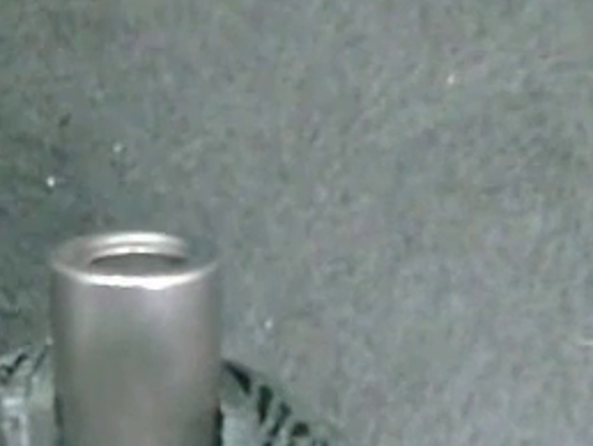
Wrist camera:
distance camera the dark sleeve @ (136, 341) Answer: 10.8 centimeters
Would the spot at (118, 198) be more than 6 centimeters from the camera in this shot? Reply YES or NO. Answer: YES
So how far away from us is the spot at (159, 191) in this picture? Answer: 15.5 centimeters
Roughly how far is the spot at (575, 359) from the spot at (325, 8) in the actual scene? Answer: 6.3 centimeters
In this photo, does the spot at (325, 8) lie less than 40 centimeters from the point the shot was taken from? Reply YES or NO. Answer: YES
